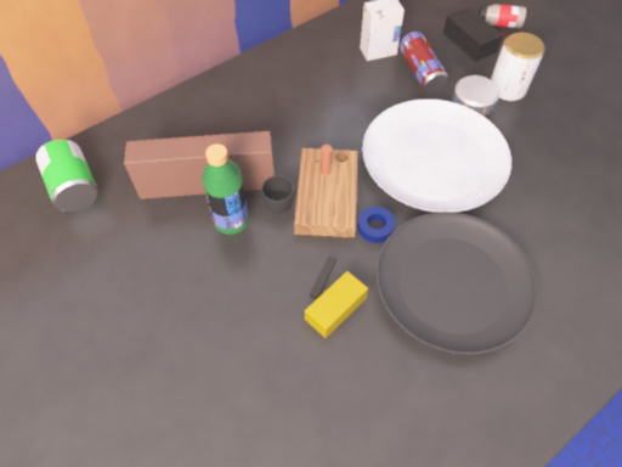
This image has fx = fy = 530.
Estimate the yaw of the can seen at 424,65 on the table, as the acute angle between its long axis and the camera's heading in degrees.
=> About 16 degrees.
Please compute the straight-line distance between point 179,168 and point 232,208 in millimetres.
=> About 122 mm.
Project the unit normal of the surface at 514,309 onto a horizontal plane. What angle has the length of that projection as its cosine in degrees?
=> About 69 degrees.
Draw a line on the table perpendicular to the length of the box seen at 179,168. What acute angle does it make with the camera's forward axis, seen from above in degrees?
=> About 6 degrees.
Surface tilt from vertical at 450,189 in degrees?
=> About 90 degrees.
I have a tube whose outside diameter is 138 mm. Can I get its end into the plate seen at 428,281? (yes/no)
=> Yes.
